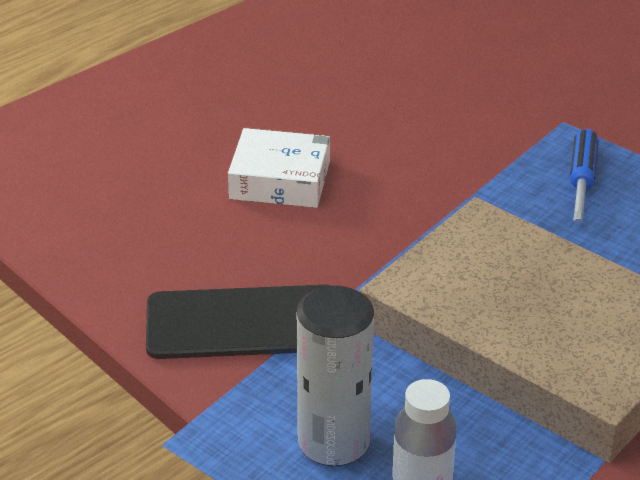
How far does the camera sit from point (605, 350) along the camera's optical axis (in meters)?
1.18

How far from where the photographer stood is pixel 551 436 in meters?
1.16

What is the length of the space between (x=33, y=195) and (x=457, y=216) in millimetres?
380

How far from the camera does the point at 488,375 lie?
3.881 feet

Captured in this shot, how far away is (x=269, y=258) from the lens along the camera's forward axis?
52.21 inches

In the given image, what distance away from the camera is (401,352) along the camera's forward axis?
4.052 feet

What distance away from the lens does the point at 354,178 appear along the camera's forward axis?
1.42m

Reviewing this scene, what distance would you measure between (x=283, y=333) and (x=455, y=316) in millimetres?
137

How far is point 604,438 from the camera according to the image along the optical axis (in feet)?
3.72

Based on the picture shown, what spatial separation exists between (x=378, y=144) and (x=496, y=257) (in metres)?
0.23

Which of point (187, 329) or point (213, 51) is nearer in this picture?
point (187, 329)

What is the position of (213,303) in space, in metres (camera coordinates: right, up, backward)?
(-0.086, -0.051, -1.268)

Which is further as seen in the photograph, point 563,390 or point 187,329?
point 187,329

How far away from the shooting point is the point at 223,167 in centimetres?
142.7

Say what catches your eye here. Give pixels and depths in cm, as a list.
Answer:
- can [334, 374]: 107.8 cm

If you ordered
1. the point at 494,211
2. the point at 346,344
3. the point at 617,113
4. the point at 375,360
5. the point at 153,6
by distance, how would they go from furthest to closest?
the point at 153,6
the point at 617,113
the point at 494,211
the point at 375,360
the point at 346,344

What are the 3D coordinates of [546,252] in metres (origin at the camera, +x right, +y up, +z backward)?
(0.184, -0.010, -1.271)

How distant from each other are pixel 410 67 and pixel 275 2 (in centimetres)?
18.6
